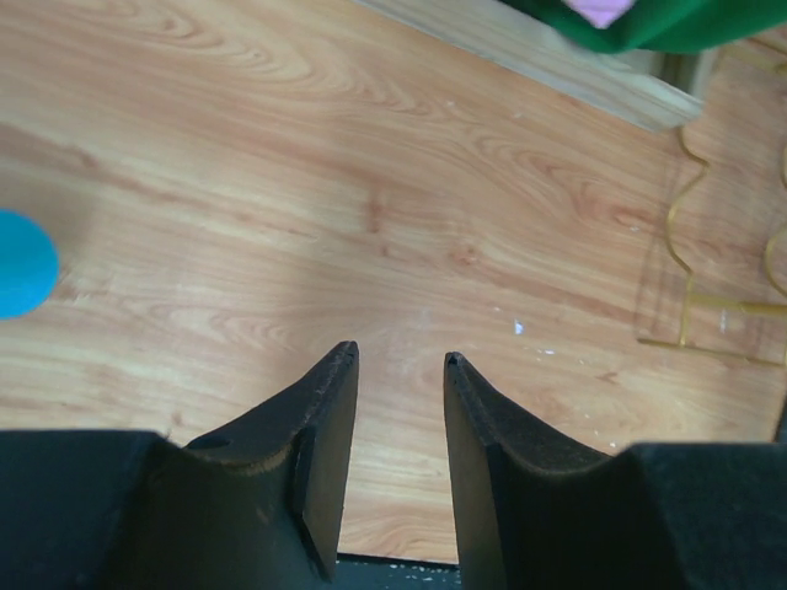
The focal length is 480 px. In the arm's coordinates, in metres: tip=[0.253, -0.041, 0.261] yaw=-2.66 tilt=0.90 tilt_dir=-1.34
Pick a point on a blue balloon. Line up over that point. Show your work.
Blue balloon: pixel (28, 255)
Spot straight below the gripper: (311, 318)
Offset right in the image ≈ -0.194 m
Offset up in the image ≈ 0.043 m
Image right, in the arm's axes = (cos(yaw), sin(yaw)) = (cos(-2.66), sin(-2.66)) = (-0.886, -0.463)
Image up, in the arm's axes = (-sin(yaw), cos(yaw)) = (0.463, -0.886)
Move = offset right · image right + offset up · image up = -0.194 · (-0.886, -0.463) + 0.043 · (0.463, -0.886) = (0.192, 0.052) m
New position = tip + move = (0.253, -0.041) + (0.192, 0.052) = (0.445, 0.011) m
Distance to move = √(0.192² + 0.052²) = 0.199 m
Lined up to begin with (within 0.02 m)? 0.199 ≥ 0.02, so no
